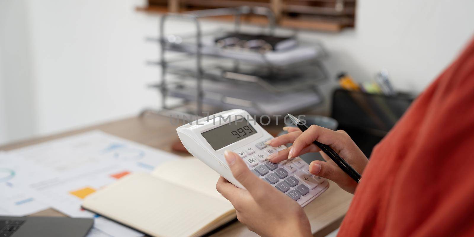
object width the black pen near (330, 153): 0.3 inches
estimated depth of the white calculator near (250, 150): 30.0 inches
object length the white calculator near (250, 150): 6.9 inches
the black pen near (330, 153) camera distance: 30.1 inches
